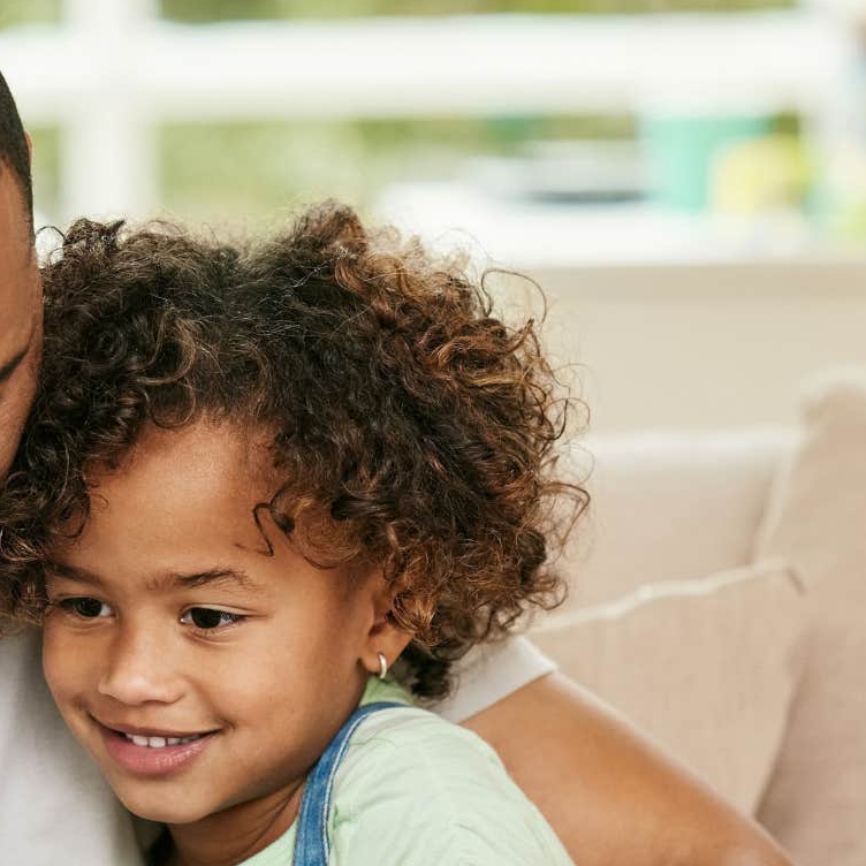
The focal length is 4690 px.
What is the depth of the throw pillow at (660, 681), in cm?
196.2
